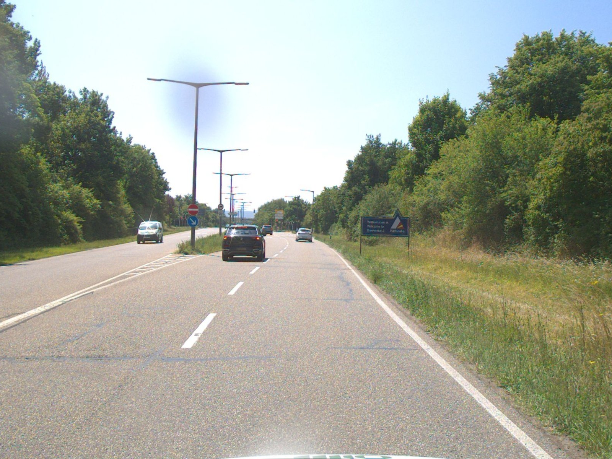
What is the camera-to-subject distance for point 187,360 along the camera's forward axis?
698 cm

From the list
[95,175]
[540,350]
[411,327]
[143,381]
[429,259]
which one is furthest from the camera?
[95,175]

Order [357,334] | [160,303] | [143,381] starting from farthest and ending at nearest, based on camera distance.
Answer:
[160,303], [357,334], [143,381]

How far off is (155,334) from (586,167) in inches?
877

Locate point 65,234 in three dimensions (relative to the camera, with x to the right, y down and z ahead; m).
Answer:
(-18.04, 0.37, 46.41)

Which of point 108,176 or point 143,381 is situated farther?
point 108,176

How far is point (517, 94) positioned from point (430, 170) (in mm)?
10218

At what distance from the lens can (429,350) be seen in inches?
305

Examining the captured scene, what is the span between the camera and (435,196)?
146ft

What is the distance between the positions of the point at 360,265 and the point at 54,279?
10922 millimetres

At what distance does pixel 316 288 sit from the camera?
15401 millimetres

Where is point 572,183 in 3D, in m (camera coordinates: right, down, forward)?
(11.25, -1.85, 26.02)

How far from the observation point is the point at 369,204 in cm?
6146

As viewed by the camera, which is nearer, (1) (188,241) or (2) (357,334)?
(2) (357,334)

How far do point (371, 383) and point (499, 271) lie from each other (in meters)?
15.4

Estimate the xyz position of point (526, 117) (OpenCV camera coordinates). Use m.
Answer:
(14.28, -6.93, 39.94)

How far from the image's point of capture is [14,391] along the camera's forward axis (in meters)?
5.69

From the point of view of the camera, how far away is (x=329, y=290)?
591 inches

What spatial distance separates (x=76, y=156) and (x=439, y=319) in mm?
58598

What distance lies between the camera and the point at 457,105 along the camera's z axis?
54.1 m

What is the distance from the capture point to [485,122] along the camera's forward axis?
1369 inches

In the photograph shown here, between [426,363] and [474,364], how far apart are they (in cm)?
57

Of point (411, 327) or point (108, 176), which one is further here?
point (108, 176)
